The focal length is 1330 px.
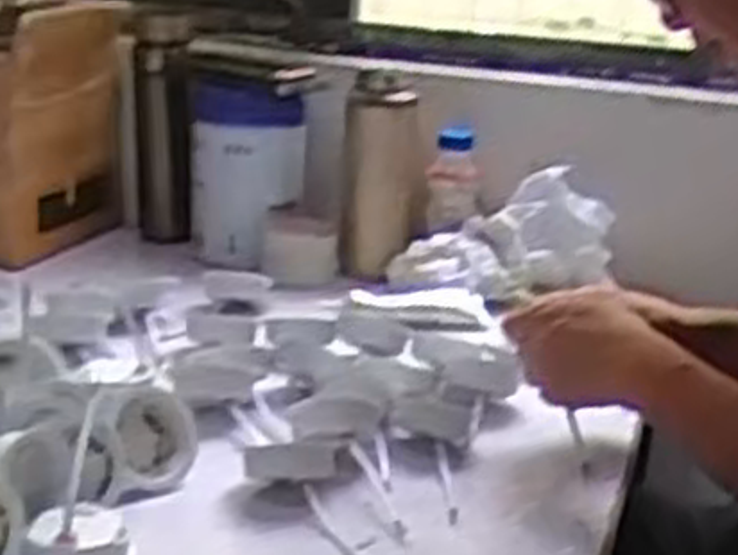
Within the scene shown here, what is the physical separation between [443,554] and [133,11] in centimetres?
99.8

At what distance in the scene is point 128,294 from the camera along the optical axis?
1309 millimetres

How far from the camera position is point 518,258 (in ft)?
4.740

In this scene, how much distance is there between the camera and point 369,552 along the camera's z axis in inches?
33.48

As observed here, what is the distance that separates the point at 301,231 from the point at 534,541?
0.683m

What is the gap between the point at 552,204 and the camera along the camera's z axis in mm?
1443

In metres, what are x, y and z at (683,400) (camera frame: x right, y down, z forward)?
(0.200, 0.078, 0.844)

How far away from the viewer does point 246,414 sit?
3.498 ft

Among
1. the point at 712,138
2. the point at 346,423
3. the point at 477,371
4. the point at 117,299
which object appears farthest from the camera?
the point at 712,138

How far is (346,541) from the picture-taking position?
2.831 ft

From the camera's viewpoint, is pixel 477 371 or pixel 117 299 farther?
pixel 117 299

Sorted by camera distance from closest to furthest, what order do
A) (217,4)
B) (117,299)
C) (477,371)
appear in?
(477,371)
(117,299)
(217,4)

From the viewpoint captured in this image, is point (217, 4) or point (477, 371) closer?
point (477, 371)

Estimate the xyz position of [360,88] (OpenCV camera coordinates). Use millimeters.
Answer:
(-9, -205, 1465)

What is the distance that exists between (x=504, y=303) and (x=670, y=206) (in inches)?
8.75

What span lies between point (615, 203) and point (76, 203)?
0.638 meters

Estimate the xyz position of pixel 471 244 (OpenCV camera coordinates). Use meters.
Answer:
(0.112, -0.036, 1.456)

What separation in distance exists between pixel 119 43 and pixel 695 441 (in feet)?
3.458

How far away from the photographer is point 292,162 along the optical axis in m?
1.538

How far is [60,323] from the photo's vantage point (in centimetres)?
119.1

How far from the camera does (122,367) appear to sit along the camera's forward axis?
1.126 meters

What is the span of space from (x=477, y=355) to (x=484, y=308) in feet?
0.721
